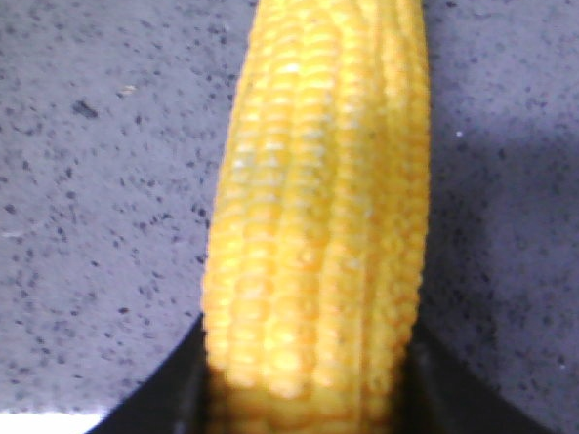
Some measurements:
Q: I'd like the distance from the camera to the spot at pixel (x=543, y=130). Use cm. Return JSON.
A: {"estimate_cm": 14.4}
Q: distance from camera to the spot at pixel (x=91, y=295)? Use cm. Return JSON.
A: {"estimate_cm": 14.1}
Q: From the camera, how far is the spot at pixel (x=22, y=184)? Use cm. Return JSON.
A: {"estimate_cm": 15.0}
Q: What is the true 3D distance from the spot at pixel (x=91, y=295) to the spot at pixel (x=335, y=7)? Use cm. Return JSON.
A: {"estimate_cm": 10.4}
